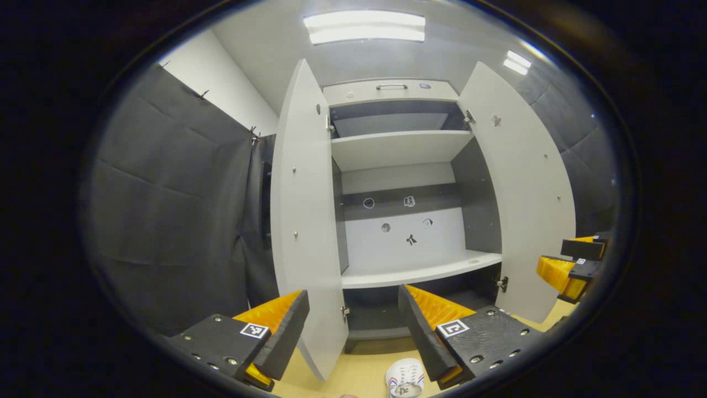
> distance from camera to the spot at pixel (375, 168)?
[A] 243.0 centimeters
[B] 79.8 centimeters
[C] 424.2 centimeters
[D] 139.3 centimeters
B
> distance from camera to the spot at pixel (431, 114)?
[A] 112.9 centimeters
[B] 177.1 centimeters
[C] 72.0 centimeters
C
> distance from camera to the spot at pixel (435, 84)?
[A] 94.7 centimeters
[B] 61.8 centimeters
B
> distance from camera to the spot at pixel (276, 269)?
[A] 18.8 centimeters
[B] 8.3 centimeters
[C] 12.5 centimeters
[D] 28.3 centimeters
A
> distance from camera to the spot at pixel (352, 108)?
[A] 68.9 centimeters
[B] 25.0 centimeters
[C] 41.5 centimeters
A
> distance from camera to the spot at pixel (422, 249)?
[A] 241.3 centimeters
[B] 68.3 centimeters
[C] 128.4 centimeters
B
